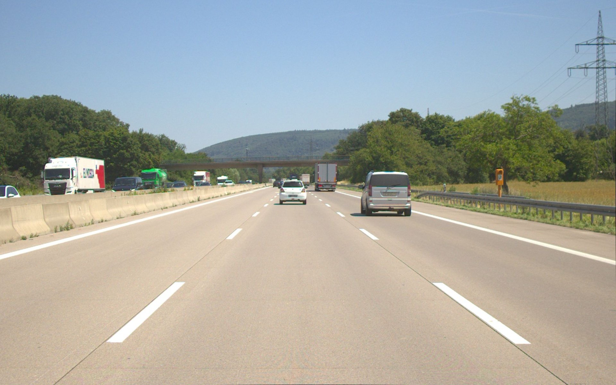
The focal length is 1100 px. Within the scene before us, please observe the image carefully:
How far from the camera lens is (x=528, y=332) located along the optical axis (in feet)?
35.8

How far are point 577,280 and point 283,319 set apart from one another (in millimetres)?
6458

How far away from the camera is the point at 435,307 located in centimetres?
1319

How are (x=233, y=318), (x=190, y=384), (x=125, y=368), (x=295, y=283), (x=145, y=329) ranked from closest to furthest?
(x=190, y=384) → (x=125, y=368) → (x=145, y=329) → (x=233, y=318) → (x=295, y=283)

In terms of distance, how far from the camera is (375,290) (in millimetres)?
15057

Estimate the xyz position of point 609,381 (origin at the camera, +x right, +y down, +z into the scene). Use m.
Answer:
(2.30, 1.45, 8.32)

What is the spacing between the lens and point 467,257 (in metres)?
21.1

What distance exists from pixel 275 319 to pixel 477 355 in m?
3.00

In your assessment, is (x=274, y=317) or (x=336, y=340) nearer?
(x=336, y=340)

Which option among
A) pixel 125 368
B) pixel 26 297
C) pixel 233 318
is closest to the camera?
pixel 125 368

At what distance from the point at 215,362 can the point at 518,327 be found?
365 centimetres

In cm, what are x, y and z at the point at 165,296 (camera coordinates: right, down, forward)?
(-179, 137, 1403)

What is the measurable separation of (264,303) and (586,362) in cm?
509

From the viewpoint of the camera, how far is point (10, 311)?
1259cm

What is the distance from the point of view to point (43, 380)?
8244mm

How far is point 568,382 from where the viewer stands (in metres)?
8.31

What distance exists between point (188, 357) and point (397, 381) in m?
1.96

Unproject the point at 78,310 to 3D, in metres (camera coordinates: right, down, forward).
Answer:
(-2.61, 1.39, 12.61)

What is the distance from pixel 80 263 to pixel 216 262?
7.85 ft

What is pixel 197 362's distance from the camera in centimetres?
908

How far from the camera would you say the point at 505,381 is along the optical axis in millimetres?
8265

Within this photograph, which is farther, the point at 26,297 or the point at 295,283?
the point at 295,283

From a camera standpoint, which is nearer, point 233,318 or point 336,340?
point 336,340
